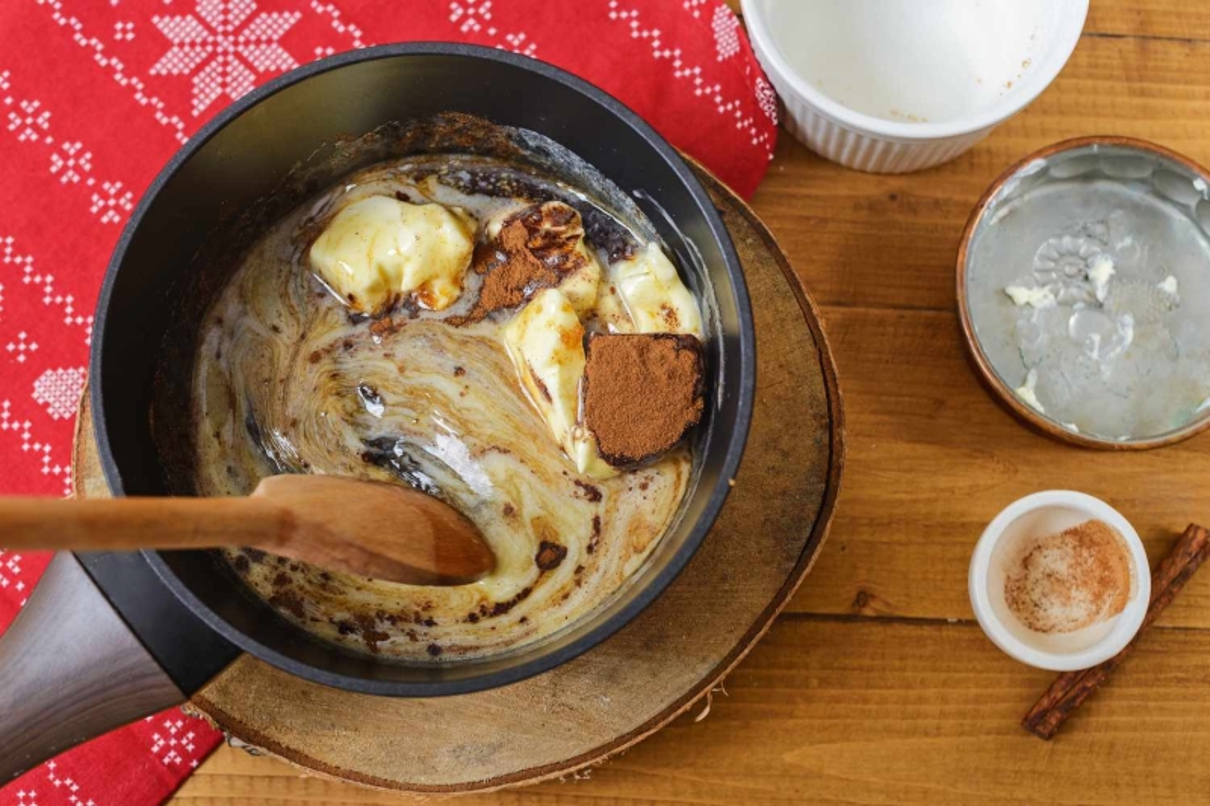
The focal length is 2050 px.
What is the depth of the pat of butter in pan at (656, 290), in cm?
67.9
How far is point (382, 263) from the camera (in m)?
0.68
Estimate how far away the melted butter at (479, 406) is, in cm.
68.2
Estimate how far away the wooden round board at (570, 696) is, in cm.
65.7
